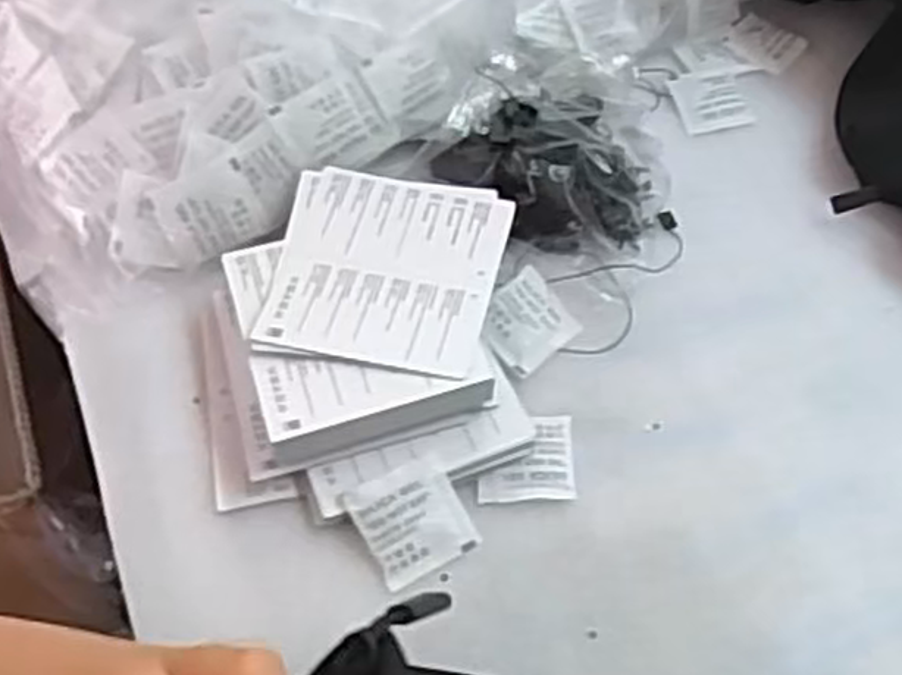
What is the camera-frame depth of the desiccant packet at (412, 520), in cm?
41.8
